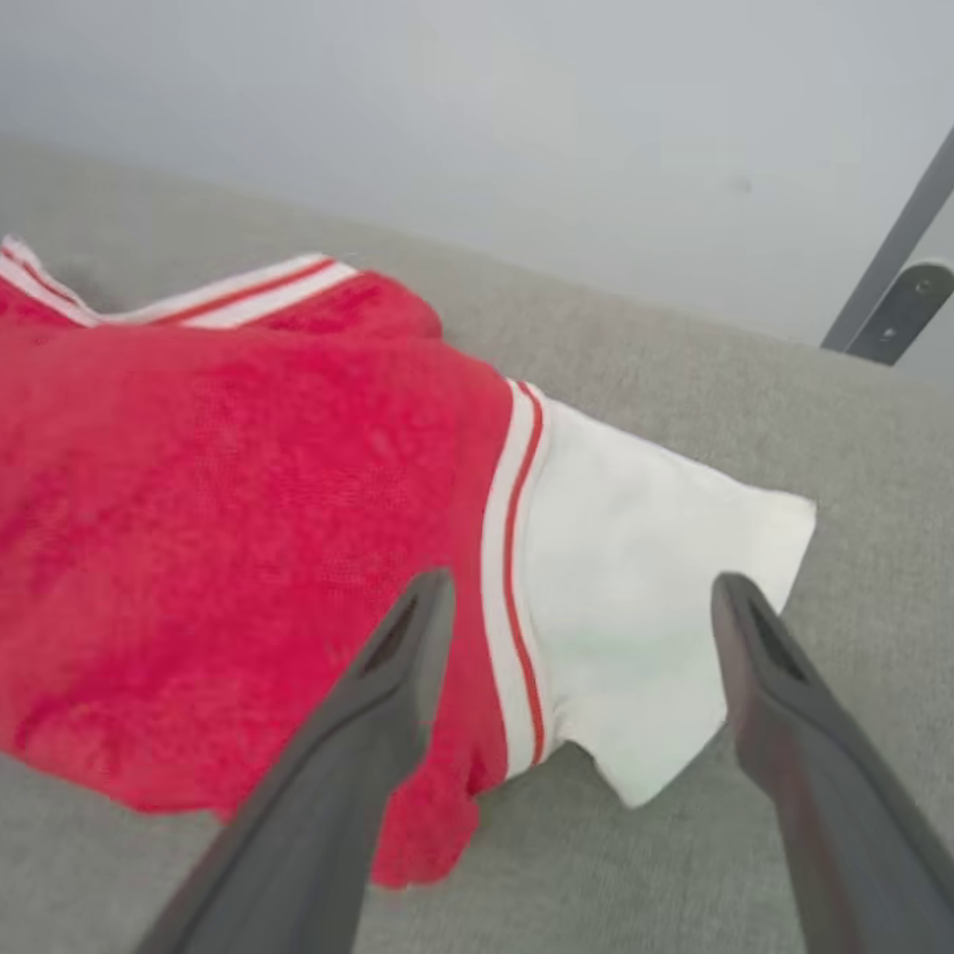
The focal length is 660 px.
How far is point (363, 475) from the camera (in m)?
0.197
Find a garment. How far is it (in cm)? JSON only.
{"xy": [119, 508], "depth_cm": 17.3}
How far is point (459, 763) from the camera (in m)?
0.174
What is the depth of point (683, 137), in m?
0.427
